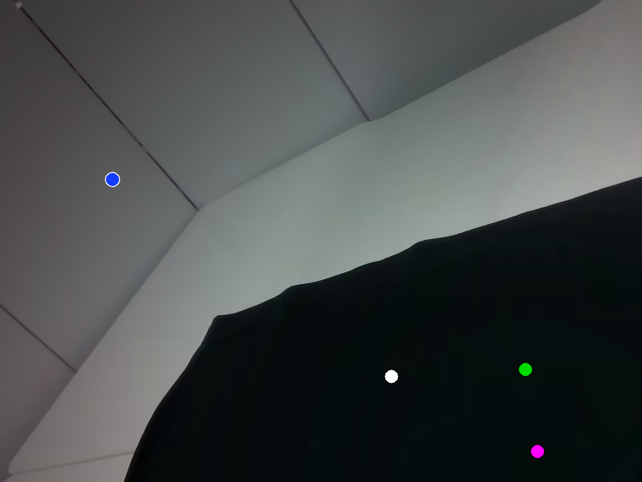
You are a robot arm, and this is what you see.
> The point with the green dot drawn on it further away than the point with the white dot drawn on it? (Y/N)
N
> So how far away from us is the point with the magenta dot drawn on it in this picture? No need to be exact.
Roughly 33 cm.
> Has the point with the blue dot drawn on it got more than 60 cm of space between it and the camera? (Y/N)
Y
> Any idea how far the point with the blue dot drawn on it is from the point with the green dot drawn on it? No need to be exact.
My estimate is 86 cm.
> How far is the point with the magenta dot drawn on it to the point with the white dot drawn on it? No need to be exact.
Just about 14 cm.
